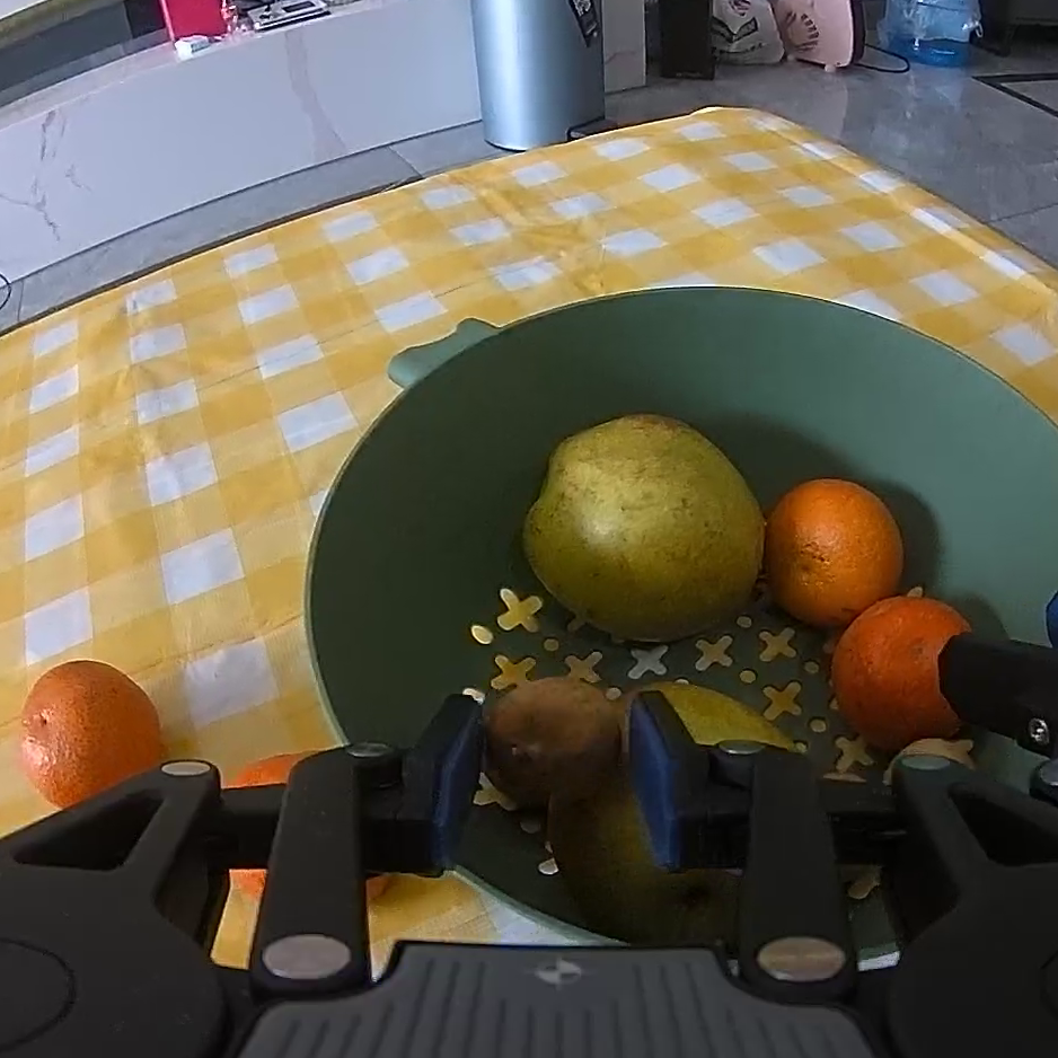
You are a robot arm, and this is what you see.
Next, the distance between the yellow-green fruit at 643,530 and the green bowl at 424,597. Report lengths in cm. Just the number. 6.2
How far into the scene is the green bowl, counting from the camera (cm)? Just the number. 22.8
In the real world, how wide is the yellow-green fruit at 643,530 (cm)? Just the number. 6.5
